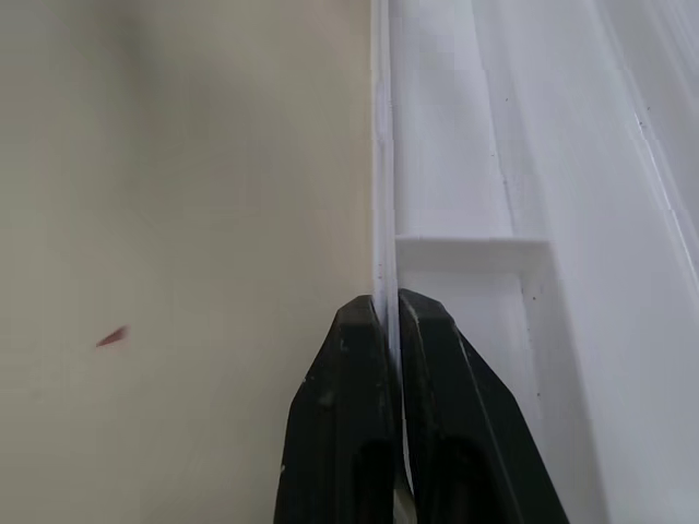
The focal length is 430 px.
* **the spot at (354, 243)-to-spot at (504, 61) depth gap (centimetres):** 2.6
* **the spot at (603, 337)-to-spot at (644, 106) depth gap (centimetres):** 2.9
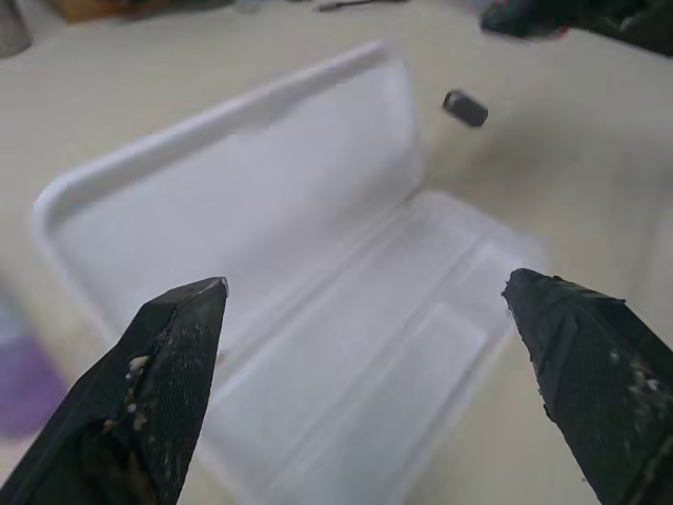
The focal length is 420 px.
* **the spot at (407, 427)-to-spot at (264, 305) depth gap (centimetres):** 3.5
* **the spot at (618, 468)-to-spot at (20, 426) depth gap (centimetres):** 11.3
